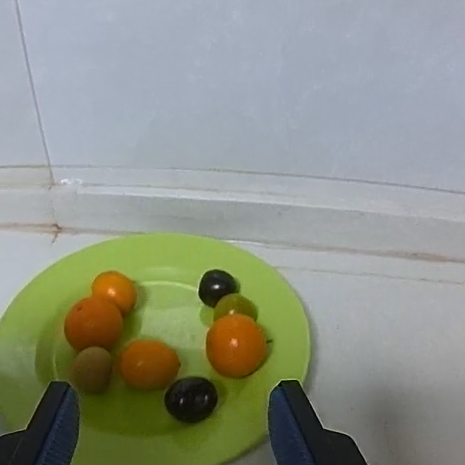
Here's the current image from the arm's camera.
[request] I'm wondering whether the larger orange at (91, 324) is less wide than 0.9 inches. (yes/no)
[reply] No.
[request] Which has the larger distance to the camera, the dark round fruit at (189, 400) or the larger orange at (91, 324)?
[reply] The larger orange.
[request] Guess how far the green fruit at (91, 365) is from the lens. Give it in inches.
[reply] 11.4 inches.
